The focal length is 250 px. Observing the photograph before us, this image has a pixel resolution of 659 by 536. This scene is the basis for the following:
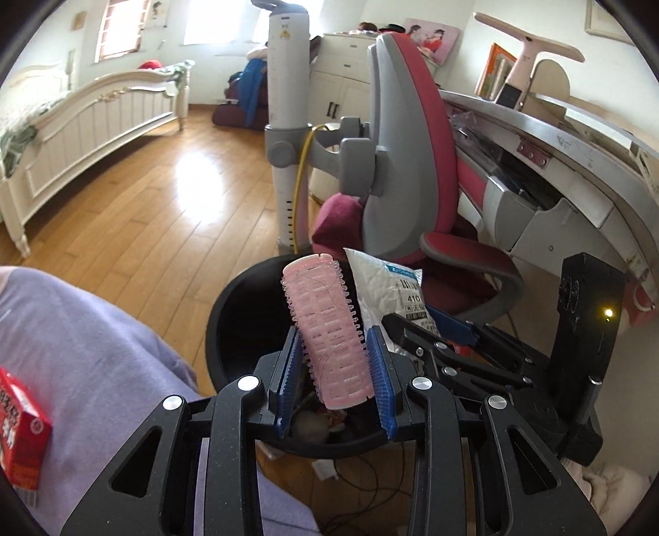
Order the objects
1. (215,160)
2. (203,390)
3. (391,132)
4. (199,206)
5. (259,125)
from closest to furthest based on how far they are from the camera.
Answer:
(391,132)
(203,390)
(199,206)
(215,160)
(259,125)

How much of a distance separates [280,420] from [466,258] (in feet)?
0.987

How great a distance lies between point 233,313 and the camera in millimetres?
297

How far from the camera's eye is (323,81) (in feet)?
5.491

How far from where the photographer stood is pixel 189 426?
6.3 centimetres

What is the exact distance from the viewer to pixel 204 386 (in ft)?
1.890

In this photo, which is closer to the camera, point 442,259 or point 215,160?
point 442,259

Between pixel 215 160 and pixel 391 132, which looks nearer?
pixel 391 132

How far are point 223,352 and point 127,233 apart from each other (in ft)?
3.324

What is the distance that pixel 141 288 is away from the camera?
709 millimetres

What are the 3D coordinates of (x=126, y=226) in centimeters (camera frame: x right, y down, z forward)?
(-93.3, -21.8, 86.9)

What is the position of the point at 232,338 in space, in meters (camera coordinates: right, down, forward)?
(-0.122, 0.079, 0.294)

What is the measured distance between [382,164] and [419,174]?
7.6 cm

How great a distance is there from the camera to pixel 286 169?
1.433 ft

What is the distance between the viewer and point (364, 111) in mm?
1617

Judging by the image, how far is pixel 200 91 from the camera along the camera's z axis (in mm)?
2220

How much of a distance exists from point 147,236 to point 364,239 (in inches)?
37.15

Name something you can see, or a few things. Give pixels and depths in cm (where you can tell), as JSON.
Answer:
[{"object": "red box", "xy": [21, 429]}, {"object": "black trash bin", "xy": [231, 313], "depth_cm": 29.2}, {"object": "pink hair roller", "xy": [325, 330], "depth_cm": 11.3}, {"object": "white fan column", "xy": [288, 124], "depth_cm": 39.7}, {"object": "purple-covered table", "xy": [82, 351]}, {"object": "desk", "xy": [556, 144]}]
